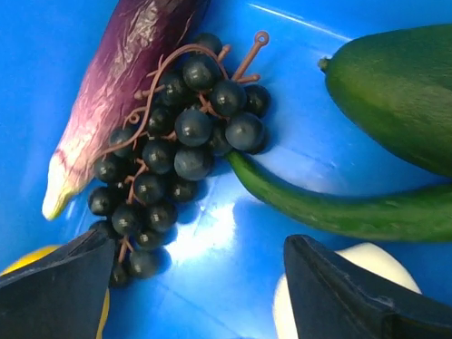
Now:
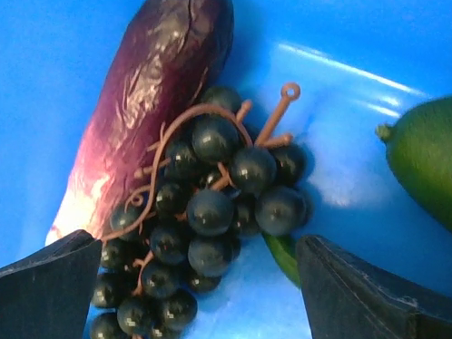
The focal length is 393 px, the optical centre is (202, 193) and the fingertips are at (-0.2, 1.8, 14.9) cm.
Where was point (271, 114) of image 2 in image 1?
[246, 55]
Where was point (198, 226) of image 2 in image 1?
[184, 137]
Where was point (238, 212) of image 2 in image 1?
[213, 132]
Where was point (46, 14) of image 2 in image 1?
out of view
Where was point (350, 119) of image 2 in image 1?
[302, 61]
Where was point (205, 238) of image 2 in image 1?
[189, 148]
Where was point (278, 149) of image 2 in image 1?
[249, 86]
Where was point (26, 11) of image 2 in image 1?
out of view
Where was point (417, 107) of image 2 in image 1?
[347, 44]
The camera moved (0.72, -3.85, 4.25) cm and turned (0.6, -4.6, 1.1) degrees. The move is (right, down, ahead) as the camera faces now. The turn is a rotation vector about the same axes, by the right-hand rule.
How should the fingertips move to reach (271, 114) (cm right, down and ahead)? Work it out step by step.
Same point in image 1: (246, 55)
Lens distortion: small
Corrected for the turn = (246, 55) rotated by (-0.6, 4.6, -1.1) degrees = (275, 57)
Disparity in y = 57 - 114 = -57 px
Pixels from centre = 57 - 193 = -136 px
Depth = (focal length * move down - pixels from centre * move ahead) / disparity = (393 * (-3.85) - (-136) * 4.25) / (-57) = (-1513.05 - (-578)) / (-57) = -935.05 / (-57) = 16.4 cm
Right of the camera = (x - centre x) * depth / focal length = (271 - 202) * 16.4 / 393 = 2.9 cm
Down from the camera = (y - centre y) * depth / focal length = (114 - 193) * 16.4 / 393 = -3.3 cm
From the fingertips = (right, down, depth) - fingertips = (2.9, -3.3, 16.4) - (-0.2, 1.8, 14.9) = (3.1, -5.1, 1.5) cm
Between the fingers? no
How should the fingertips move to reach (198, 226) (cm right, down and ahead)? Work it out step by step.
Same point in image 1: (184, 137)
Lens distortion: small
Corrected for the turn = (184, 137) rotated by (-0.6, 4.6, -1.1) degrees = (215, 141)
Disparity in y = 141 - 226 = -85 px
Pixels from centre = 141 - 193 = -52 px
Depth = (focal length * move down - pixels from centre * move ahead) / disparity = (393 * (-3.85) - (-52) * 4.25) / (-85) = (-1513.05 - (-221)) / (-85) = -1292.05 / (-85) = 15.2 cm
Right of the camera = (x - centre x) * depth / focal length = (198 - 202) * 15.2 / 393 = -0.2 cm
Down from the camera = (y - centre y) * depth / focal length = (226 - 193) * 15.2 / 393 = 1.3 cm
From the fingertips = (right, down, depth) - fingertips = (-0.2, 1.3, 15.2) - (-0.2, 1.8, 14.9) = (0.0, -0.5, 0.3) cm
Between the fingers? maybe
